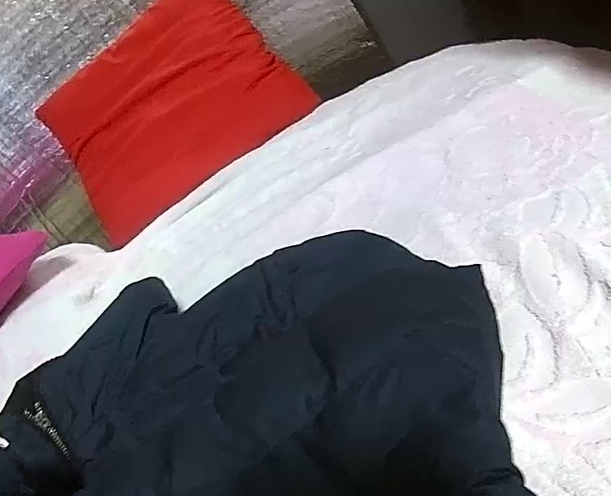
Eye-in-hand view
<question>How much distance separates the camera from the spot at (x=518, y=115)? Reply in plain English.</question>
<answer>Close to 36.8 cm.</answer>
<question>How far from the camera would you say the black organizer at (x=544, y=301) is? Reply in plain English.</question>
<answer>This photo doesn't show any black organizer.</answer>
<question>For the log: distance between the dark navy puffer jacket at (x=277, y=406) and the spot at (x=0, y=346)? Reply in plain English.</question>
<answer>It comes to 48.8 cm.</answer>
<question>What's the range from the camera to the spot at (x=488, y=448)? Reply in plain English.</question>
<answer>Roughly 13.7 cm.</answer>
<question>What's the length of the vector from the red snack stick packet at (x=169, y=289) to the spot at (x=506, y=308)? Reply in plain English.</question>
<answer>I can't find the red snack stick packet in this picture.</answer>
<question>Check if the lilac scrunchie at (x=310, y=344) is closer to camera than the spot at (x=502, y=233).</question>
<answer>I can't tell, because I don't see any lilac scrunchie.</answer>
